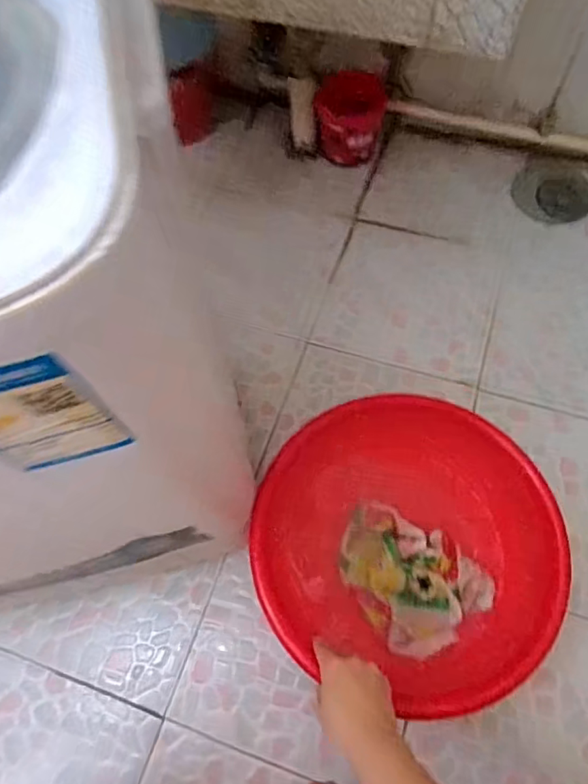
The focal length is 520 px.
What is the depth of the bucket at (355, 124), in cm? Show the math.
Edges: (350, 70), (350, 167)
Physical span ≈ 19.2 cm
Span in pixels = 167 - 70 = 97 px
Depth = focal length · physical span / span in pixels = 520 · 19.2 / 97 = 102.9 cm
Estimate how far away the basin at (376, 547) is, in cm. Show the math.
Edges: (405, 393), (405, 720)
Physical span ≈ 42.8 cm
Span in pixels = 720 - 393 = 327 px
Depth = focal length · physical span / span in pixels = 520 · 42.8 / 327 = 68.1 cm
